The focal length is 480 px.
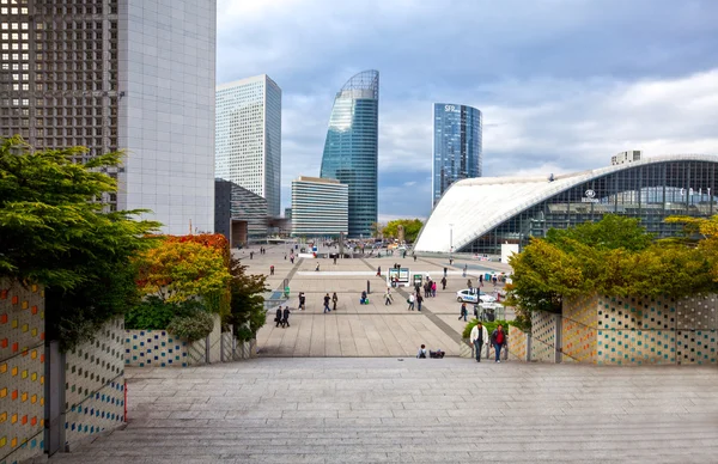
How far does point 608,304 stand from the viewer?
1277 centimetres

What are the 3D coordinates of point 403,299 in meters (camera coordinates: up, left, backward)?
(-4.60, -3.06, -32.56)

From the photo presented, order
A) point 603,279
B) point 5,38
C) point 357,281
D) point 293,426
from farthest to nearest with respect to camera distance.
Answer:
point 5,38
point 357,281
point 603,279
point 293,426

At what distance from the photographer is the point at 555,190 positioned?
7994cm

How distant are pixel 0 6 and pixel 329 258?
49.7m

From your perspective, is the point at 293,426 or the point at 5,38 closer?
the point at 293,426

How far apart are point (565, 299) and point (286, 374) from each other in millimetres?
8279

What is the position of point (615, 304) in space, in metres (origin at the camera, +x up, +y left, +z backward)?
(-1.94, -6.86, -12.79)

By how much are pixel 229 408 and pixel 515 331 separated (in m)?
10.6

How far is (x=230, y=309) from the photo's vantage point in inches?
621

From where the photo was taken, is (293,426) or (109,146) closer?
(293,426)

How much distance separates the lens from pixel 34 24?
52719 mm

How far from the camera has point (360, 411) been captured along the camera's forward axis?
29.0 ft

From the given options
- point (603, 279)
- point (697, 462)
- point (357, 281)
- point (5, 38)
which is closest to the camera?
point (697, 462)

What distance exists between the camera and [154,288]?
13703 mm

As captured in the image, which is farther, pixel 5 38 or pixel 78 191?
pixel 5 38

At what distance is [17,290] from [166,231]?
191 feet

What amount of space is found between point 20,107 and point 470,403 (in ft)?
204

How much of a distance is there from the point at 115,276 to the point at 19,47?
5974 centimetres

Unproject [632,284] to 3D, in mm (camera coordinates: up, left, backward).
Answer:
(-1355, -7116, -12445)

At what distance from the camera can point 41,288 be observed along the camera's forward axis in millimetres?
6871

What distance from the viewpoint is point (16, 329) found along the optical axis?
629 centimetres

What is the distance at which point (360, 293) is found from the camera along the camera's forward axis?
115 feet
